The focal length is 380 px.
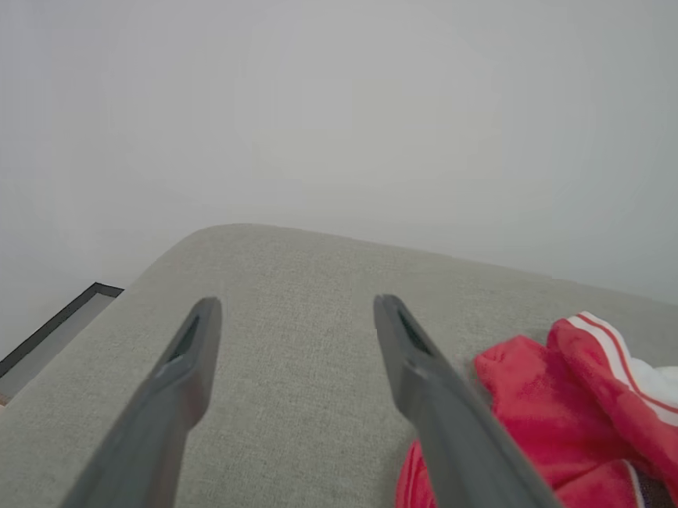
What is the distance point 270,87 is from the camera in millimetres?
513

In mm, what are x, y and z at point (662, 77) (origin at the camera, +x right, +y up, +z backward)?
(385, 210, -471)

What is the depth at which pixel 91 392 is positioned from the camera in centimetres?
22.8

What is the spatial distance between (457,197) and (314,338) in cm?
37.4

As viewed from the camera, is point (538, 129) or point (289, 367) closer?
point (289, 367)

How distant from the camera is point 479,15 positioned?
1.470ft

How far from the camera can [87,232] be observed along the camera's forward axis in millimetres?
705

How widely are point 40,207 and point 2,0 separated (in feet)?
1.060

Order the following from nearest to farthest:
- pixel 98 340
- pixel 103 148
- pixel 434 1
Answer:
pixel 98 340 < pixel 434 1 < pixel 103 148

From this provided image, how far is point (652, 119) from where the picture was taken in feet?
1.618

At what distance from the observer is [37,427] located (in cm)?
20.8

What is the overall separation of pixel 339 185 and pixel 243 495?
1.468ft

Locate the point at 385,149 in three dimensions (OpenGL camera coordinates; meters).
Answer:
(0.063, 0.145, -0.538)

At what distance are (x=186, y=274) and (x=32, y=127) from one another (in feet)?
1.639

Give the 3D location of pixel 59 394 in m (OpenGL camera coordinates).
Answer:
(-0.179, -0.091, -0.226)

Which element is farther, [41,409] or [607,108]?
[607,108]

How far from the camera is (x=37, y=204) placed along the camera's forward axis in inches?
24.22

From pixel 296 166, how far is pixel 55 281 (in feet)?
1.775

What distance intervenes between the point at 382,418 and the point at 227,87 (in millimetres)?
478

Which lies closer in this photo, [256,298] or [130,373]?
[130,373]

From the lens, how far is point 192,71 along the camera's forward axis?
1.691 ft

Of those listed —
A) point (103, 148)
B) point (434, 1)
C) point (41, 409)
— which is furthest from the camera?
point (103, 148)

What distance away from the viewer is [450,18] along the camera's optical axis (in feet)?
1.482
